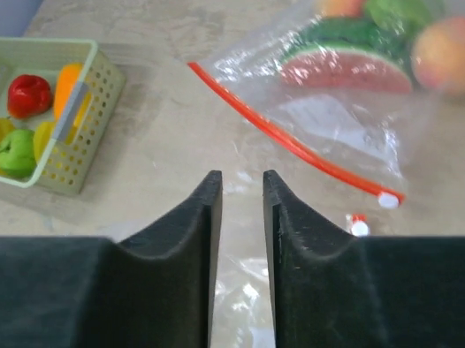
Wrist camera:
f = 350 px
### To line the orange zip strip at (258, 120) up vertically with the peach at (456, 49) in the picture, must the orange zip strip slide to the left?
no

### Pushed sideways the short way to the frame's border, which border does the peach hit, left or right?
right

